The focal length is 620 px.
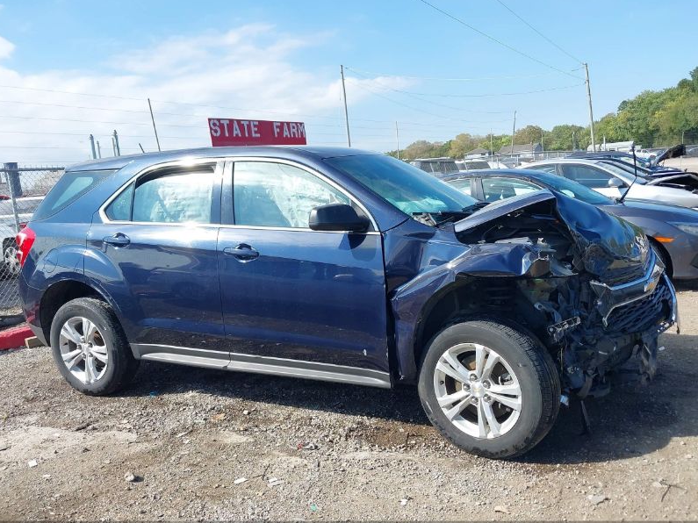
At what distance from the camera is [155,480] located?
11.5 feet

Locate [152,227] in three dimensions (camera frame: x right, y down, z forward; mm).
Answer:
(-1444, -249, 4577)

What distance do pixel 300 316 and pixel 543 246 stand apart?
5.06 ft

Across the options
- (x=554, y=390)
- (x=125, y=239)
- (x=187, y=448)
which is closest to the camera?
(x=554, y=390)

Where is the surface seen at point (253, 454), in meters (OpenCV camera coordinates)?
(-0.58, 1.16, 3.77)

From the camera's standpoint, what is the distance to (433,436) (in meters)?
3.85

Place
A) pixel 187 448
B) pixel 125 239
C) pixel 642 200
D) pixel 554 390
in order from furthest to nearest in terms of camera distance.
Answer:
pixel 642 200 → pixel 125 239 → pixel 187 448 → pixel 554 390

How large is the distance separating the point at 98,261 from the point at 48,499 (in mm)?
1887

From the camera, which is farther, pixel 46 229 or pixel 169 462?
pixel 46 229

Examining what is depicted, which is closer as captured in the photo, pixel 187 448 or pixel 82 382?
pixel 187 448

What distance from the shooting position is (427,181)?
4720 mm

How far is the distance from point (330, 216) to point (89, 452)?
7.05 feet

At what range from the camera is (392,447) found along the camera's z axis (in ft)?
12.3

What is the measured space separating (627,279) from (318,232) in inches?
74.4

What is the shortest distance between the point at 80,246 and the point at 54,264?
0.29 metres

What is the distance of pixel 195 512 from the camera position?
10.3 feet

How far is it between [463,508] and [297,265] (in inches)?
67.8

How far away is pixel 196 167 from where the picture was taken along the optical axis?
4550 mm

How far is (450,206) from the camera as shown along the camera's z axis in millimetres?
4307

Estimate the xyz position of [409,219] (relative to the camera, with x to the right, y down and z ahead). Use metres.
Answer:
(0.37, -0.25, 3.78)

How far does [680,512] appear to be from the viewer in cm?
284

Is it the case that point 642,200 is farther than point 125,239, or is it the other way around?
point 642,200

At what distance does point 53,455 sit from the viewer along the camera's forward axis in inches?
156
